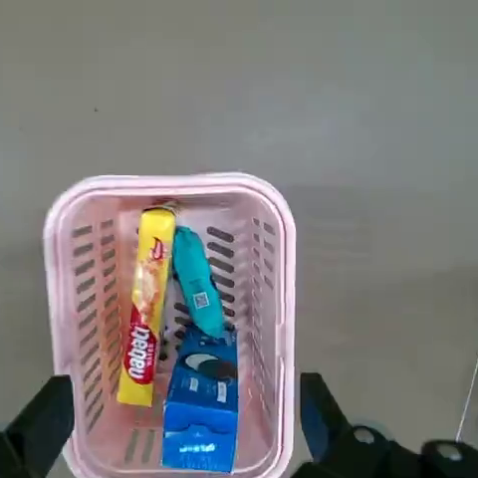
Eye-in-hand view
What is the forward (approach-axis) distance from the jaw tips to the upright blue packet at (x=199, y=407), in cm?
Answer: 13.2
